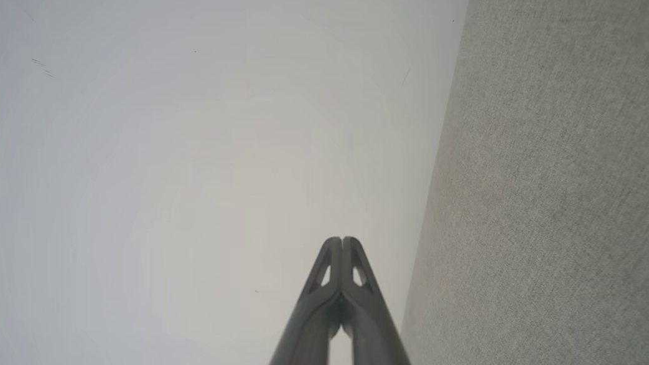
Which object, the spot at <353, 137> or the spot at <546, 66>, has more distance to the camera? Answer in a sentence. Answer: It would be the spot at <353, 137>.
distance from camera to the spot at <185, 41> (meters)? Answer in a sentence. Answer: It's 0.472 metres away.
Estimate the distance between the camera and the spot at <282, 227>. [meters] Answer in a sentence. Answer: The camera is 0.596 metres from the spot at <282, 227>.
